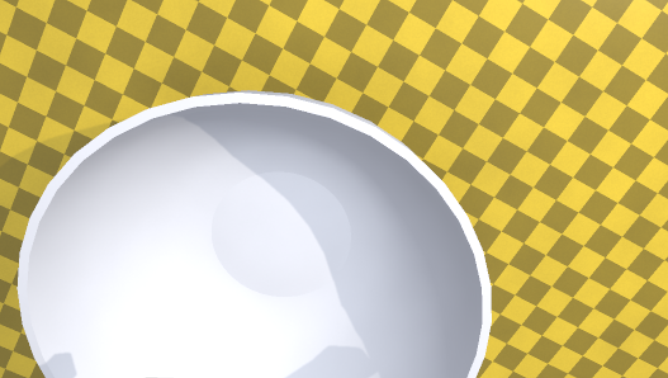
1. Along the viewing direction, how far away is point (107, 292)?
Roughly 20.7cm from the viewpoint.
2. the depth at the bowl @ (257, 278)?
Close to 23.6cm.
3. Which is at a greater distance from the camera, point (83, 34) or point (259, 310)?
My answer is point (259, 310).
